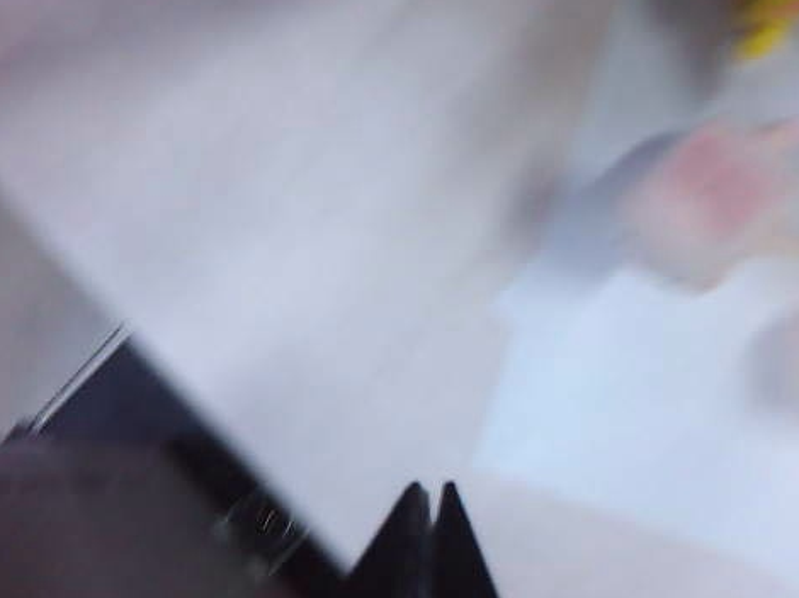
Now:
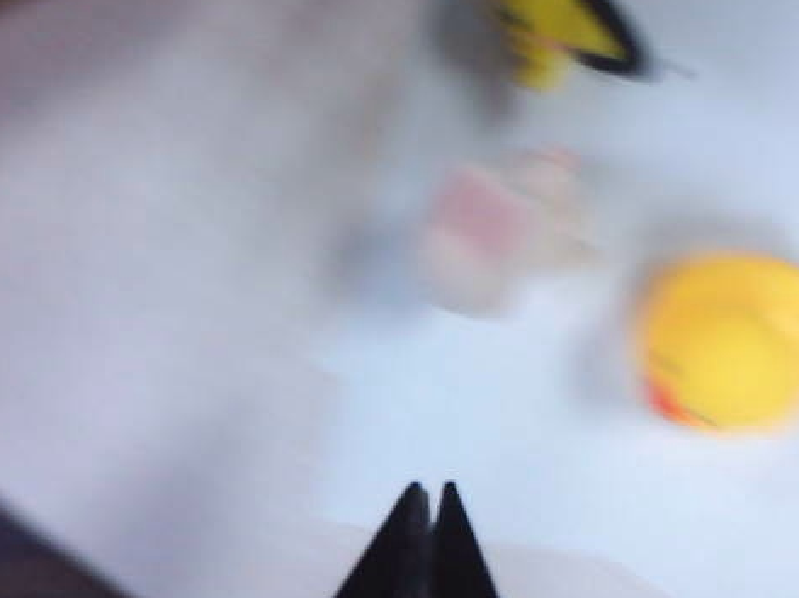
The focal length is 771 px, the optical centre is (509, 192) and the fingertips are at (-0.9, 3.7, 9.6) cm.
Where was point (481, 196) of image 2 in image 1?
[712, 161]
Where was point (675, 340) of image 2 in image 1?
out of view
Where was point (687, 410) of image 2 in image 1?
out of view
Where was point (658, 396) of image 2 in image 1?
out of view
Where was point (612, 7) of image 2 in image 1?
out of view
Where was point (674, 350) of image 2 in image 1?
out of view
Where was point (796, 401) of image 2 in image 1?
out of view
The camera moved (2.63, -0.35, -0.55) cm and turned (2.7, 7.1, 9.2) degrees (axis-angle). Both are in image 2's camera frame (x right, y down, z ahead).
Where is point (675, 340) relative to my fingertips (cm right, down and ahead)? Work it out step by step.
Match in image 1: out of view, so can't triangulate
Depth: about 18.1 cm
Right of the camera = (x - centre x) * depth / focal length = (675 - 509) * 18.1 / 771 = 3.9 cm
Down from the camera = (y - centre y) * depth / focal length = (340 - 192) * 18.1 / 771 = 3.5 cm
Offset = (right, down, depth) - fingertips = (3.9, 3.5, 18.1) - (-0.9, 3.7, 9.6) = (4.8, -0.2, 8.5) cm
Would closing now pinch that exact spot? no
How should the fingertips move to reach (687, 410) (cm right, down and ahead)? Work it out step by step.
Match in image 1: out of view, so can't triangulate
Depth: about 17.4 cm
Right of the camera = (x - centre x) * depth / focal length = (687 - 509) * 17.4 / 771 = 4.0 cm
Down from the camera = (y - centre y) * depth / focal length = (410 - 192) * 17.4 / 771 = 4.9 cm
Offset = (right, down, depth) - fingertips = (4.0, 4.9, 17.4) - (-0.9, 3.7, 9.6) = (4.9, 1.2, 7.8) cm
Would closing now pinch that exact spot? no
